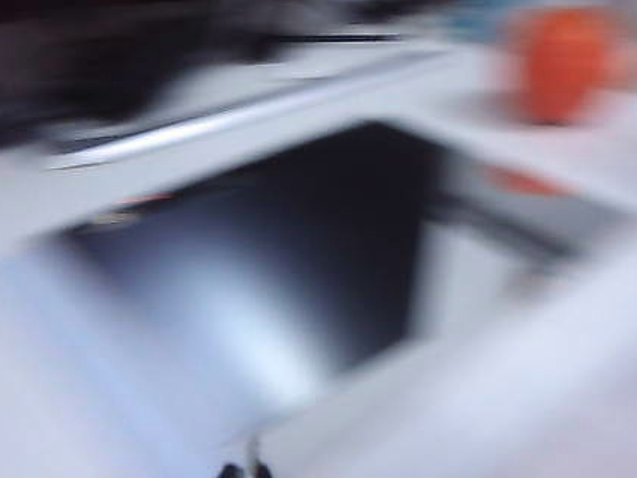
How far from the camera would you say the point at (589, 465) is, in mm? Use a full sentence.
The camera is separated from the point at (589, 465) by 217 millimeters.
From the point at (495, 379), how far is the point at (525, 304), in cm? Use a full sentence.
A string stretched from the point at (495, 379) to the point at (525, 304) would measure 4.8 centimeters.
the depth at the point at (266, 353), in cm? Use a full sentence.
From where the picture was taken, the point at (266, 353) is about 26.3 centimeters away.
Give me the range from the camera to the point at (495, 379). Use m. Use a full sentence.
In this image, the depth of the point at (495, 379) is roughly 0.249 meters.
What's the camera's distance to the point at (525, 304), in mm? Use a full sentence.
From where the picture was taken, the point at (525, 304) is about 285 millimeters away.
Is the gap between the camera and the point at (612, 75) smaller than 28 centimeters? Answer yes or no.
no
